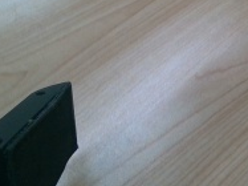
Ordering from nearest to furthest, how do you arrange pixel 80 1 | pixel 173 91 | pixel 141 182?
pixel 141 182 → pixel 173 91 → pixel 80 1

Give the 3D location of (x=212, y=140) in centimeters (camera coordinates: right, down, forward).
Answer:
(4.4, 2.4, 14.0)

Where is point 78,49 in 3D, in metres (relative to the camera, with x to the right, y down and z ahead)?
(-0.023, -0.023, 0.158)

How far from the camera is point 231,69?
15.9cm

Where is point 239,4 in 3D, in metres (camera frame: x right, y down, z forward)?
(0.078, -0.060, 0.182)

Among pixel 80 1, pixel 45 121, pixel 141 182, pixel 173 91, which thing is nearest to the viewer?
pixel 45 121

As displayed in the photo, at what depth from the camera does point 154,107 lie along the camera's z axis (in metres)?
0.146

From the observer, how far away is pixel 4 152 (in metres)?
0.066

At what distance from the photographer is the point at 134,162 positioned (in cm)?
13.4

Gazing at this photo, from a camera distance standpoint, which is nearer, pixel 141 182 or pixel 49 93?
pixel 49 93

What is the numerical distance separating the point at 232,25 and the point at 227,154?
0.275ft

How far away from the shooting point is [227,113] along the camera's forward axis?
0.481 feet

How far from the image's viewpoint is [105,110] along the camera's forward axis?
144 mm

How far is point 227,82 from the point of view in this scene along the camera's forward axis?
6.09 inches

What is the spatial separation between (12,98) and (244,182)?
116 millimetres

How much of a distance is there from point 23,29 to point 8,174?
0.361ft

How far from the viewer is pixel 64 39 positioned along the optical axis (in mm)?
160

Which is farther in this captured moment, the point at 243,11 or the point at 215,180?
the point at 243,11

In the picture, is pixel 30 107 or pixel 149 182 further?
pixel 149 182

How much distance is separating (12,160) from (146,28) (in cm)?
11.9

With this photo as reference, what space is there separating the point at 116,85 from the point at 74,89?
0.020 m

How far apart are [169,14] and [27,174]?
0.131 meters

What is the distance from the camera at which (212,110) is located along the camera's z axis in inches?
5.79
